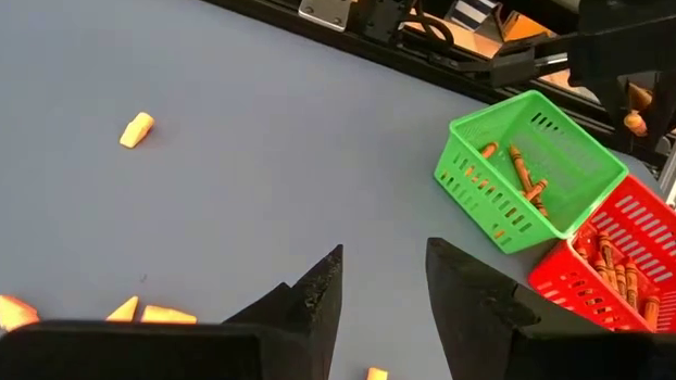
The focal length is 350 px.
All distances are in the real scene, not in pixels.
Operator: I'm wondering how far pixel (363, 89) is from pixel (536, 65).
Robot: 0.15 m
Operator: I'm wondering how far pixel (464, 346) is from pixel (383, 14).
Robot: 0.35 m
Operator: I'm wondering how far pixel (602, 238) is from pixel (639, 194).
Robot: 0.05 m
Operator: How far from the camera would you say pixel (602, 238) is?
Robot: 0.32 m
